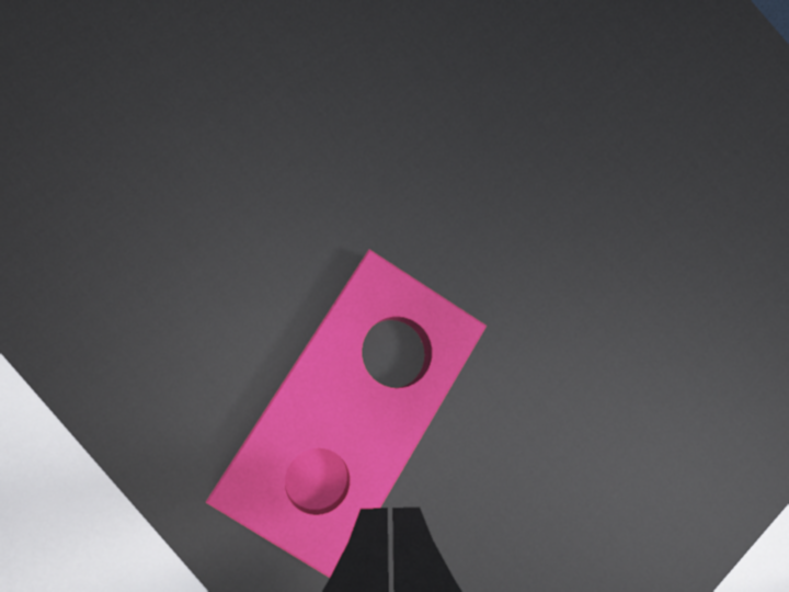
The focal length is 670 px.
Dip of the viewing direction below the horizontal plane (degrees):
77
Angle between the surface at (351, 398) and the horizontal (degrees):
0
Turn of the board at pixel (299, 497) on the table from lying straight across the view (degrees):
58
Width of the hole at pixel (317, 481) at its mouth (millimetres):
16
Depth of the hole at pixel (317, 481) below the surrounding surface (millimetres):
8
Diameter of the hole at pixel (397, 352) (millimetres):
18
